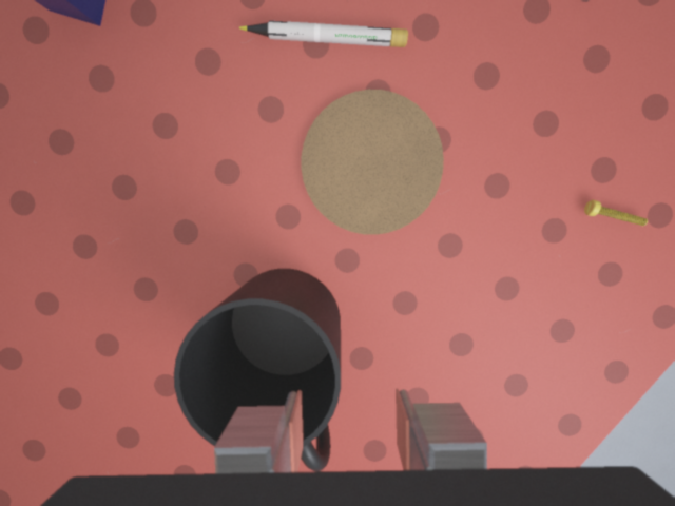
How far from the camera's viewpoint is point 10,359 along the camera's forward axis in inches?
11.62

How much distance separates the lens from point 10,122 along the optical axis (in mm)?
274

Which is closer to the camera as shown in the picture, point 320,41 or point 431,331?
point 320,41

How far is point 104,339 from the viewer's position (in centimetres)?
29.3

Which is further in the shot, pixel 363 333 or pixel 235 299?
pixel 363 333

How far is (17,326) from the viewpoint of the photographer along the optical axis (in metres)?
0.292

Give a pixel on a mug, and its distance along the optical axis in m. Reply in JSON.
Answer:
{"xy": [265, 357], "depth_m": 0.289}

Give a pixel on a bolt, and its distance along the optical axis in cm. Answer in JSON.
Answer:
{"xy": [597, 209], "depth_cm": 26.7}

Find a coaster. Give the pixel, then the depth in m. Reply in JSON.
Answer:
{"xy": [372, 161], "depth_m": 0.271}

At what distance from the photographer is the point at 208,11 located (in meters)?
0.264

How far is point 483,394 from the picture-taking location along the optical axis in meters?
0.295

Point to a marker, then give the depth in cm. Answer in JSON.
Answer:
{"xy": [330, 33], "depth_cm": 25.5}

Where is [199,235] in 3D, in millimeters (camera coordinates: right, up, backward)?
(-104, 13, -282)

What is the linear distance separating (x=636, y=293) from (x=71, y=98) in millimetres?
444

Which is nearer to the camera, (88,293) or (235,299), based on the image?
(235,299)

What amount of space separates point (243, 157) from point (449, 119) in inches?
6.03

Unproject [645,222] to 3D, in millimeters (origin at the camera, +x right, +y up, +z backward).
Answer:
(223, 22, -271)

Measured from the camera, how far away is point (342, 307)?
0.288 m

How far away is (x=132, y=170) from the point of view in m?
0.277

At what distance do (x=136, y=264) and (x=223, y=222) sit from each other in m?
0.074

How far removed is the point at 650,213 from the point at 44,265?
1.500 ft
